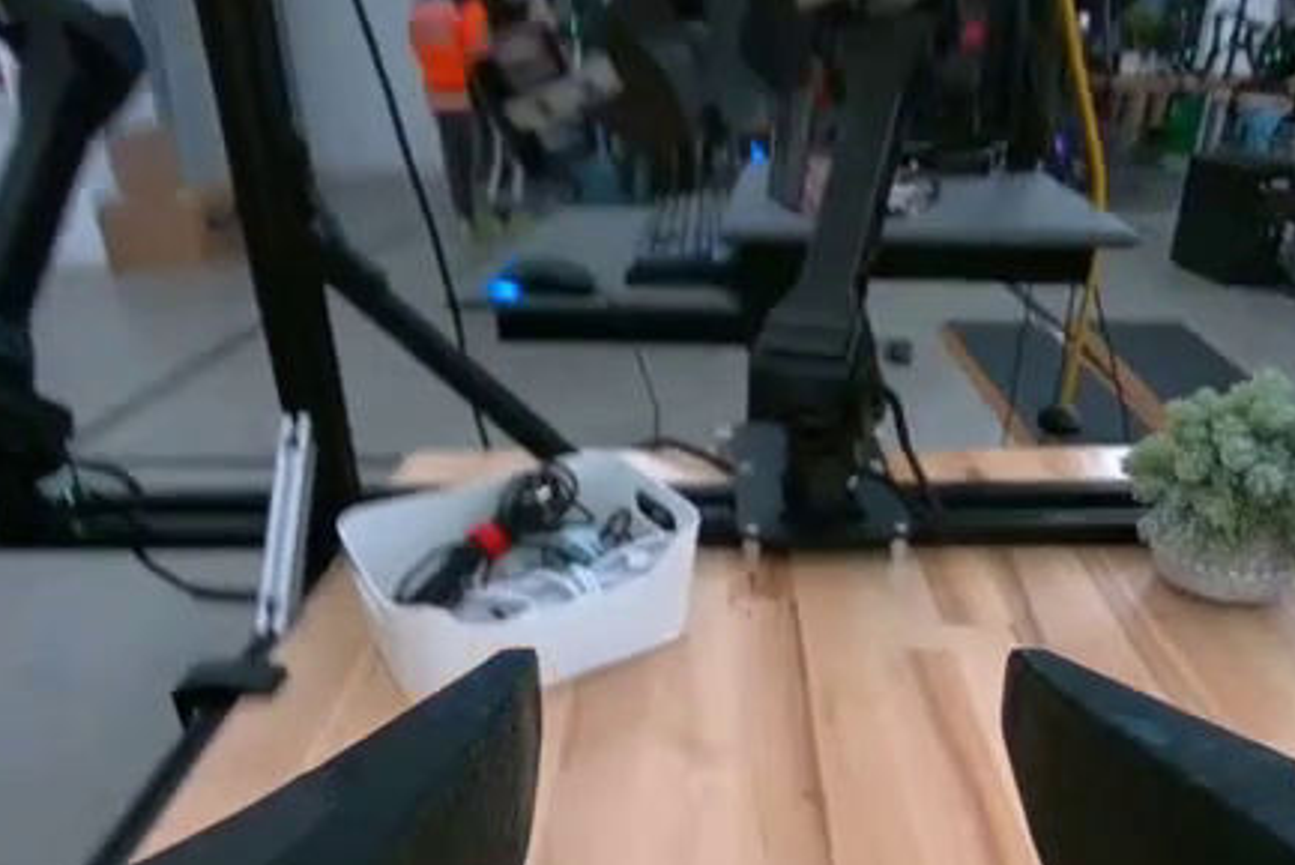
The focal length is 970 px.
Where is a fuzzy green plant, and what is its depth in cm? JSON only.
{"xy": [1257, 477], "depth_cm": 56.3}
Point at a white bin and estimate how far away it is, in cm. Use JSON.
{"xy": [614, 627], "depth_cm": 58.1}
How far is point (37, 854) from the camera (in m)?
1.56
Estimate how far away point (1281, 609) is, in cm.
63.7
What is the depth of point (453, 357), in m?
0.68
